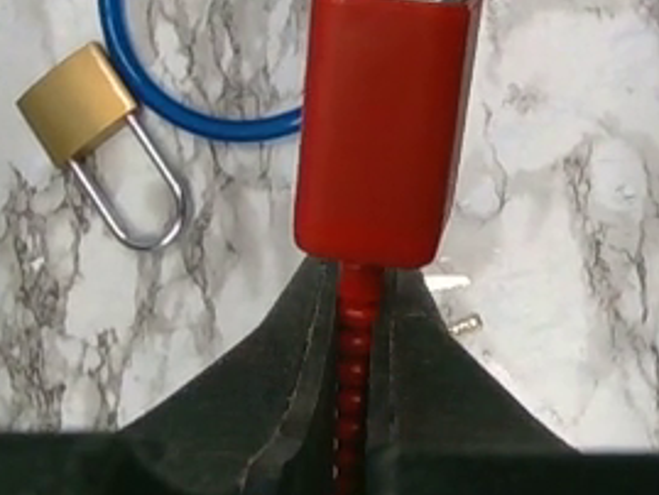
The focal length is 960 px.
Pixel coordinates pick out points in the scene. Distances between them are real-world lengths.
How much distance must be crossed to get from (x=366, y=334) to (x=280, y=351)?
1.3cm

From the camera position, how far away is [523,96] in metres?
0.47

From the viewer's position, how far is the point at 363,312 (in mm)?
116

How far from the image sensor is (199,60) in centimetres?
51.5

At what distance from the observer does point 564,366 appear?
1.518 ft

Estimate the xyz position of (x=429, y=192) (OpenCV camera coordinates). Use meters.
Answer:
(0.011, -0.006, 0.106)

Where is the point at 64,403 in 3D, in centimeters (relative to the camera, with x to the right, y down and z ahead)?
(-14.1, 8.2, 53.8)

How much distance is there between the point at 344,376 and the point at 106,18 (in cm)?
46.2

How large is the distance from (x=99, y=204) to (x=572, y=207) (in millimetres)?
250

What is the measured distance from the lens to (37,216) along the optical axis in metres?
0.54

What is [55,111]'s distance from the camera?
52.0 centimetres

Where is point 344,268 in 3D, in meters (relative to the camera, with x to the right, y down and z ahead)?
(0.002, 0.002, 0.123)

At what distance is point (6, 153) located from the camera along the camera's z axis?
0.55m

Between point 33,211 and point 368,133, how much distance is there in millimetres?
470

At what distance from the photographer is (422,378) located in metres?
0.10

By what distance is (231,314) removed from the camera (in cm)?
51.1

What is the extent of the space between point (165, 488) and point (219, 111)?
0.48 m

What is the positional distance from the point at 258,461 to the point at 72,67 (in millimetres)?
476
